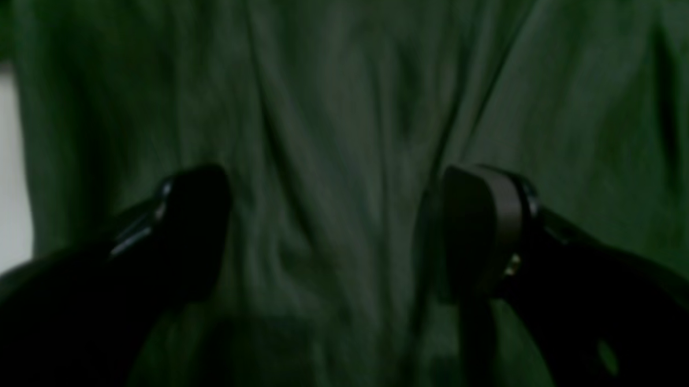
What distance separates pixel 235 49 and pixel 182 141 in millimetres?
38

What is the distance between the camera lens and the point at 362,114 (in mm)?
111

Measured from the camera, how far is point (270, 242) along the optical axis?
0.103 metres

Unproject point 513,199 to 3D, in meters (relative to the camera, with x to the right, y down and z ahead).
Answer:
(0.036, 0.001, 0.068)

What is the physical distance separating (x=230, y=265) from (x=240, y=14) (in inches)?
3.53

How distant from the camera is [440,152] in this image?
0.368 ft

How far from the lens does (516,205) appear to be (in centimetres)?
6.7

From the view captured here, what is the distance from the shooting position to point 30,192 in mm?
101

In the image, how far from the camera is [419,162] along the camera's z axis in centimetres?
11.0

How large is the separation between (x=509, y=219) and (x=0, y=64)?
16.2 cm

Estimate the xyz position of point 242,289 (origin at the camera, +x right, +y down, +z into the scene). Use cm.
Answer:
(-3.2, 3.0, 9.8)

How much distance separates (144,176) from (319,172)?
5.9 cm

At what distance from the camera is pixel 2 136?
109 mm

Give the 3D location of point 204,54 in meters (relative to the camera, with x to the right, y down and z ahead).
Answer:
(-0.050, -0.050, 0.113)

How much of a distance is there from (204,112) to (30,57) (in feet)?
0.185

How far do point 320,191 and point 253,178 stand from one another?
0.91 inches

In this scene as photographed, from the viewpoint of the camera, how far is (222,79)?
111mm

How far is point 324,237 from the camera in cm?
10.3
